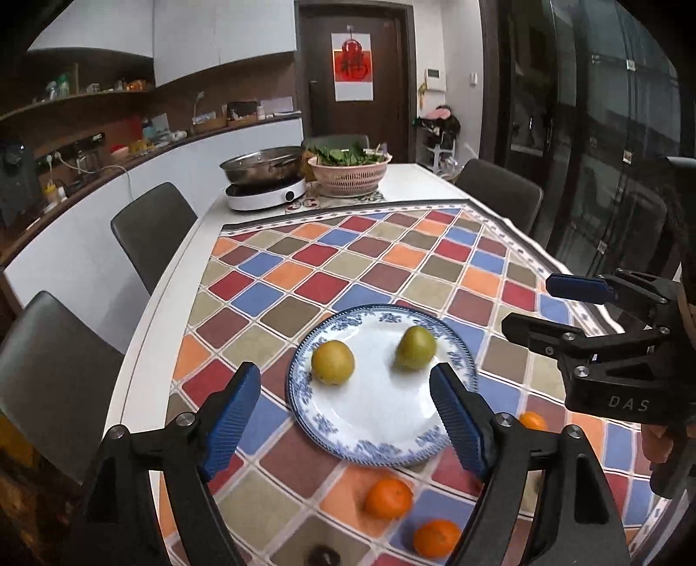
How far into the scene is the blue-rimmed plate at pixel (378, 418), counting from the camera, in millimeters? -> ~257 millimeters
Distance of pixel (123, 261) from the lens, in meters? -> ~0.848 meters
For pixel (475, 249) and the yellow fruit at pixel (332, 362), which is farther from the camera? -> pixel (475, 249)
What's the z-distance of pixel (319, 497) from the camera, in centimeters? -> ~19.7 centimeters
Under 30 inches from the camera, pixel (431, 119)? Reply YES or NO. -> NO
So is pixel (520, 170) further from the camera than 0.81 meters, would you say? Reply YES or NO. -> YES
